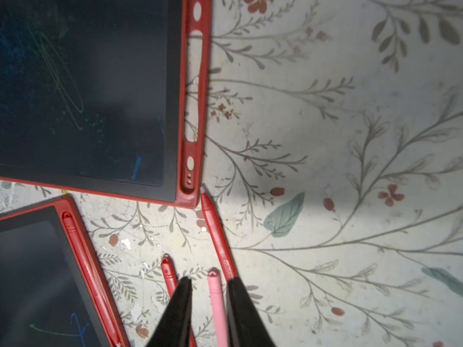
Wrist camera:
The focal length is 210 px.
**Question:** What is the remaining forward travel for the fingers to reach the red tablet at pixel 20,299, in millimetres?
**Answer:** around 56 millimetres

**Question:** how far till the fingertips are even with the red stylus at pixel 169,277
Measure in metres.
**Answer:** around 0.041 metres

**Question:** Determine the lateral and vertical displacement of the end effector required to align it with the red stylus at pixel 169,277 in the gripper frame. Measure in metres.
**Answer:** left by 0.033 metres and down by 0.047 metres

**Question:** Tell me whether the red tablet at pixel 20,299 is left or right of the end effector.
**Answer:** left

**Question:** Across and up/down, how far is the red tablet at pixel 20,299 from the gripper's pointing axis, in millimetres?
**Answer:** left by 179 millimetres and down by 96 millimetres

